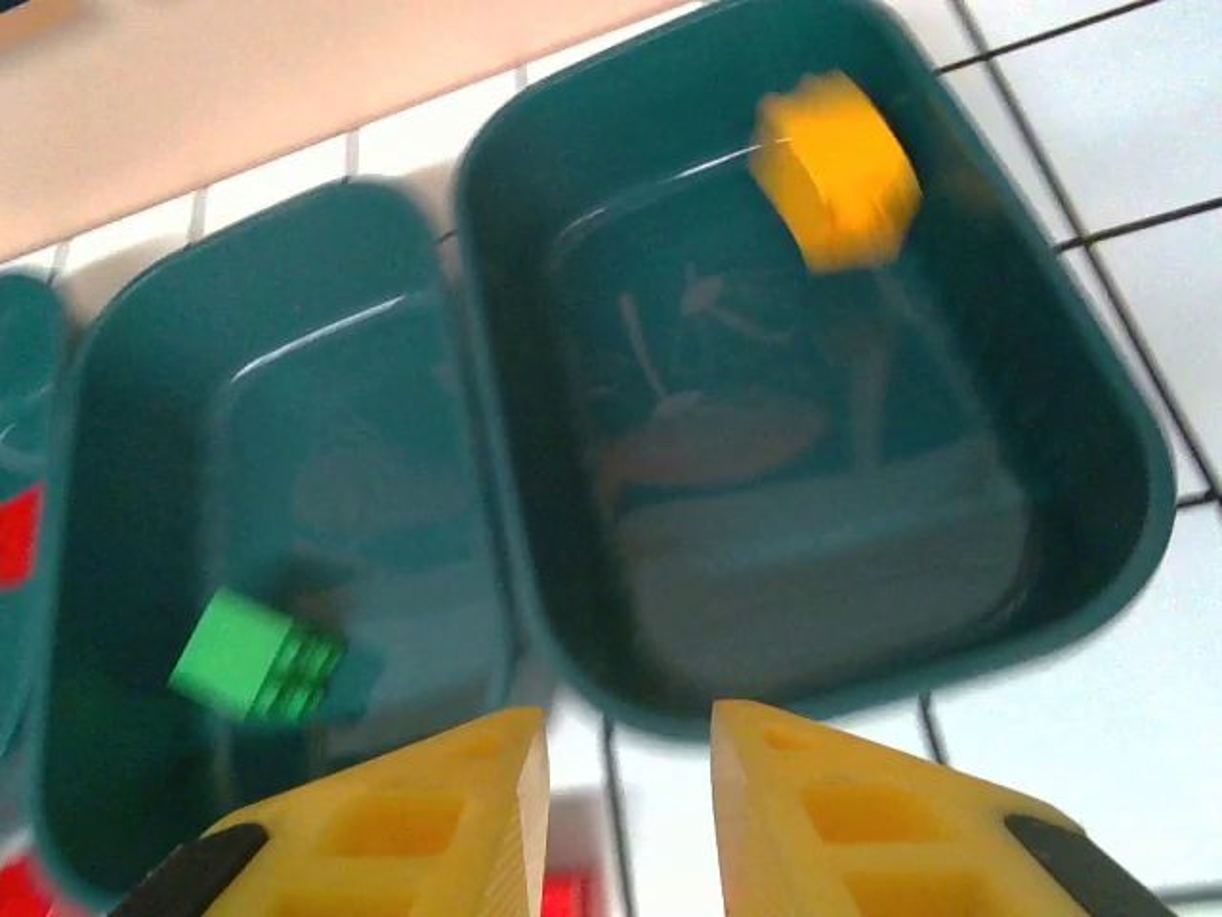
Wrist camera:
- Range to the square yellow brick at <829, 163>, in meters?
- The depth is 0.26 m.
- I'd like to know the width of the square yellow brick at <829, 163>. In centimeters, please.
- About 5 cm, judging by the image.
